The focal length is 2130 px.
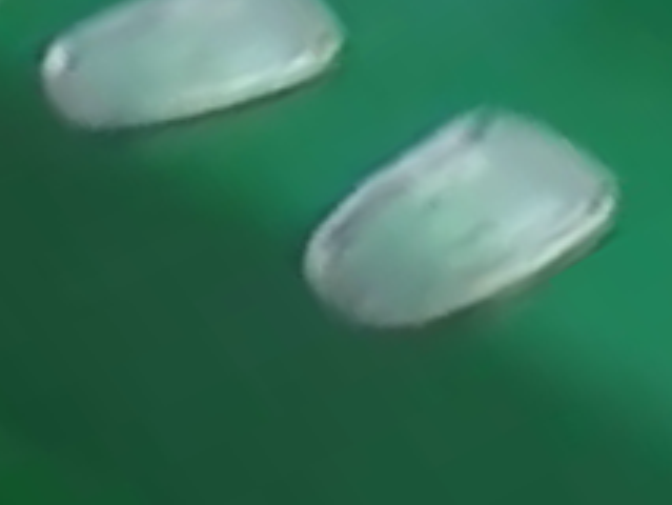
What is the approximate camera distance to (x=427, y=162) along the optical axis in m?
0.712

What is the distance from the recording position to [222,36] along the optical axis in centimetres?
79.1

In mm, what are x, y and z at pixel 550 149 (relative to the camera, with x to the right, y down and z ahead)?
(72, -34, 714)

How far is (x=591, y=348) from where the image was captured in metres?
0.675

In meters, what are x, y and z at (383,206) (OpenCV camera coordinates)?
(0.016, -0.015, 0.703)

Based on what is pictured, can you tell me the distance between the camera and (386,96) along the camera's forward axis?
0.765 meters

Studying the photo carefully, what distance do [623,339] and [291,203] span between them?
0.139 metres

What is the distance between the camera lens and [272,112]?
0.750m

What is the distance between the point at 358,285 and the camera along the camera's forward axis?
68.0cm

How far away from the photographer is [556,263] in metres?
0.680

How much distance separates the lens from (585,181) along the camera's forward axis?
700mm

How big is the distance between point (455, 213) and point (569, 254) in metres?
0.044

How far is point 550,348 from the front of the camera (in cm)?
67.8

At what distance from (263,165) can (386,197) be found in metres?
0.065

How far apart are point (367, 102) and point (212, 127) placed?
0.058 m

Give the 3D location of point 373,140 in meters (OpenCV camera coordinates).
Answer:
(0.013, -0.040, 0.755)

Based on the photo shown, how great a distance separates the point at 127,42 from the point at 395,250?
0.153 metres
